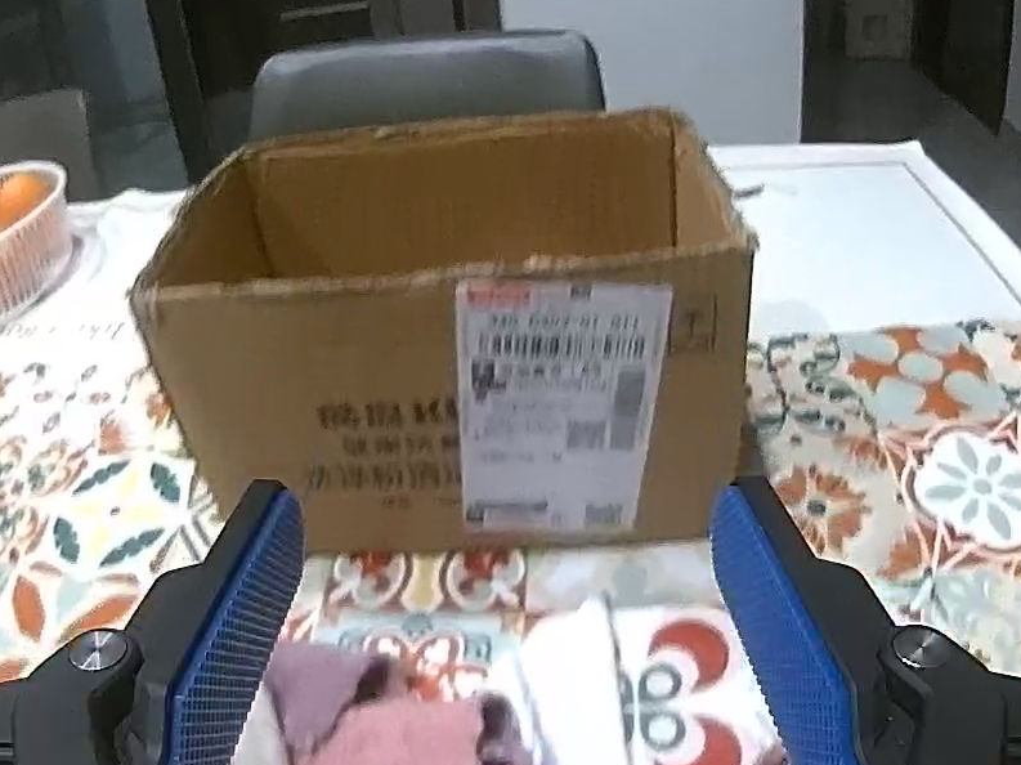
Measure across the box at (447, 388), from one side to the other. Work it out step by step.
True size ≈ 20.2 cm
Edges: (436, 122), (455, 546)
Size in pixels = √((455 - 436)² + (546 - 122)²) = 424 px
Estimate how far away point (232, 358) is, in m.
0.284
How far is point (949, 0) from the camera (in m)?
2.774
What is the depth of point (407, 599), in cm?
32.5
